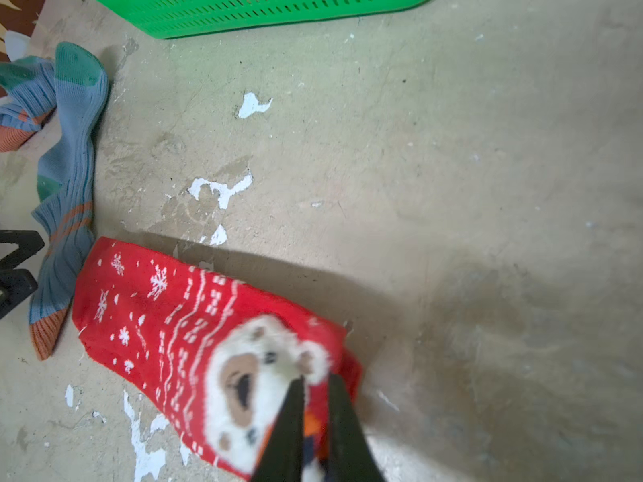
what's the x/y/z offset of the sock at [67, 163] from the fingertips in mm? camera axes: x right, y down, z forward -275, -130, 206
